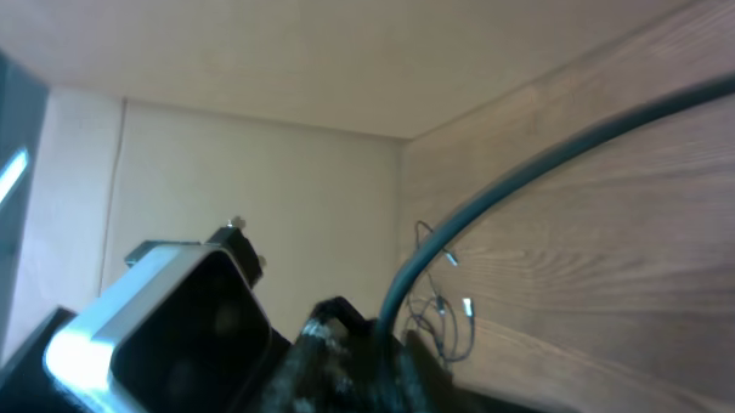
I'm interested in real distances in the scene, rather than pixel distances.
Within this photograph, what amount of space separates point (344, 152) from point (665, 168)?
2.365ft

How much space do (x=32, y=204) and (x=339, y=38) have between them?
741 mm

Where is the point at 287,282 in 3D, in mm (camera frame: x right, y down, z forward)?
(-193, 183, 955)

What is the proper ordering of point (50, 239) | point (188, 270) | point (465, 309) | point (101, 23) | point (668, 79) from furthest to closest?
point (50, 239) → point (465, 309) → point (101, 23) → point (668, 79) → point (188, 270)

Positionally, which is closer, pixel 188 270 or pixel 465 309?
pixel 188 270

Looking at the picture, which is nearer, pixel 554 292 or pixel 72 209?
pixel 554 292

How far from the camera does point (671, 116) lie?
399mm

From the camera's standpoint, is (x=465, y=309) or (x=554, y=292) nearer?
(x=554, y=292)

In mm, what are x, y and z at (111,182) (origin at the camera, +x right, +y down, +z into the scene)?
(-549, -51, 842)

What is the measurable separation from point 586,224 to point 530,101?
21.4cm

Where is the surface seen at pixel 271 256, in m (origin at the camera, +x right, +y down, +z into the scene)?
(-0.229, 0.121, 0.947)

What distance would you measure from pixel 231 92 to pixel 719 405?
79.1cm

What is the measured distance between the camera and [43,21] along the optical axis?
1.643 feet

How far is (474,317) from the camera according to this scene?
0.70 m

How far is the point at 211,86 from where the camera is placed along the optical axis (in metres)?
0.71

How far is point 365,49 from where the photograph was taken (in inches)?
20.76

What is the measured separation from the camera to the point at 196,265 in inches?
4.25

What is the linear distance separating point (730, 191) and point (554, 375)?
0.30 m

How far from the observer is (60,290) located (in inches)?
31.83

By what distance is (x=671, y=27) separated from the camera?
40.4 centimetres

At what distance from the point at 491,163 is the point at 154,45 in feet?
1.81

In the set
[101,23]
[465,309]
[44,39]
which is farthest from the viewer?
[465,309]

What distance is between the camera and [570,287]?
19.93 inches
